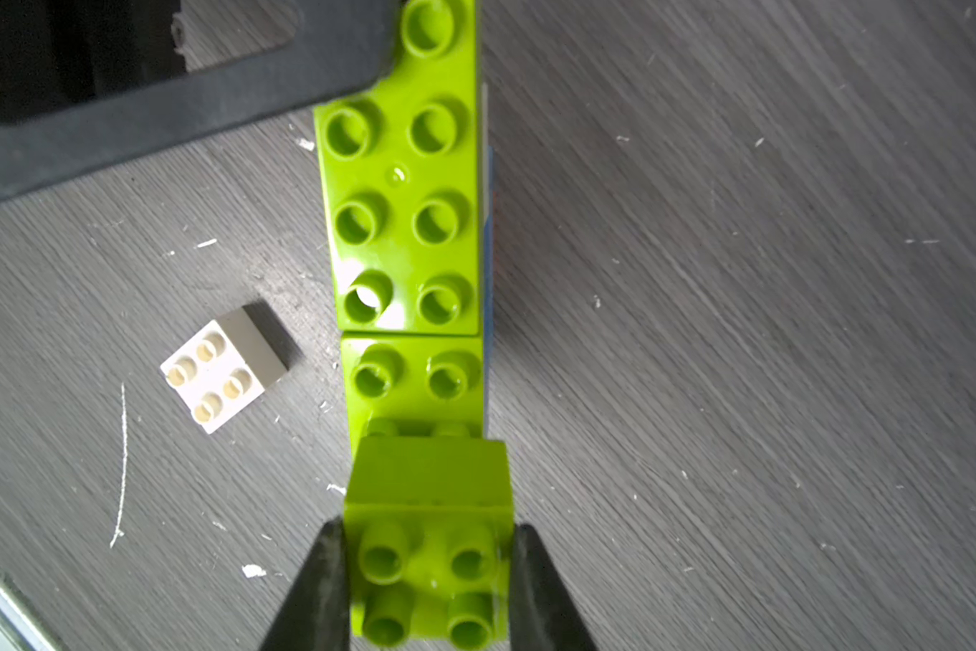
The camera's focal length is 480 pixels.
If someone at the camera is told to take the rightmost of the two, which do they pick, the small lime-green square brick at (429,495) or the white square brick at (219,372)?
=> the small lime-green square brick
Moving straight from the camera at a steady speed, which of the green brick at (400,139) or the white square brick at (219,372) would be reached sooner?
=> the green brick
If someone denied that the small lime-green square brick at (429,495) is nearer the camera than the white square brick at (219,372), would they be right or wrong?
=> wrong
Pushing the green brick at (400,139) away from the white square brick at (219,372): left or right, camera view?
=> right
